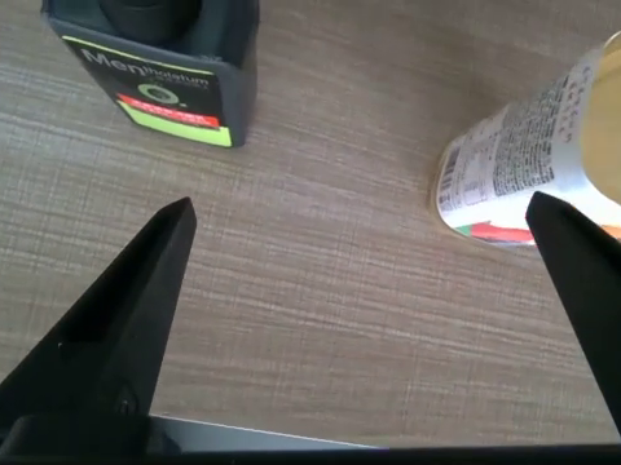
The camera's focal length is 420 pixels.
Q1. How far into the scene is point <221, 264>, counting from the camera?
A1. 223 millimetres

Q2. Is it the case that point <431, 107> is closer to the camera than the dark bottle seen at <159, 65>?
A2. no

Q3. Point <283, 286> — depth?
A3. 226 millimetres

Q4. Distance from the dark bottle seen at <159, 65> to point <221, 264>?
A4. 110 millimetres

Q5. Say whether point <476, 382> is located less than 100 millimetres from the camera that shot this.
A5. no

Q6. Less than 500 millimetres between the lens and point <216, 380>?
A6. yes

